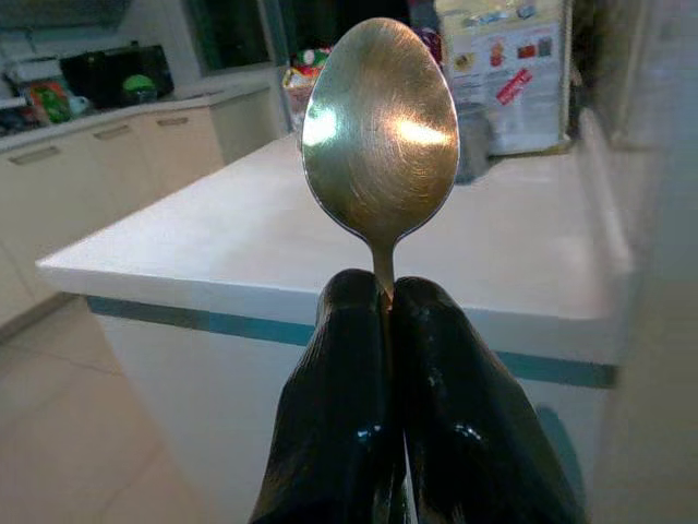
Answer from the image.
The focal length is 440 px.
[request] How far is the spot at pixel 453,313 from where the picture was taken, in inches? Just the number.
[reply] 3.1
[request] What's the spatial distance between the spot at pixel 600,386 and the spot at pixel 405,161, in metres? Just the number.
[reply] 0.261
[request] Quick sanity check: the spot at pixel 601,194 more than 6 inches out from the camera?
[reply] Yes.
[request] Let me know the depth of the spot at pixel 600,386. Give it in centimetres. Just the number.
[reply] 29.3
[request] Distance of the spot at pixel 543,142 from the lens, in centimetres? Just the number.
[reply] 54.3
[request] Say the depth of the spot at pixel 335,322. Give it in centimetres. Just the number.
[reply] 7.5
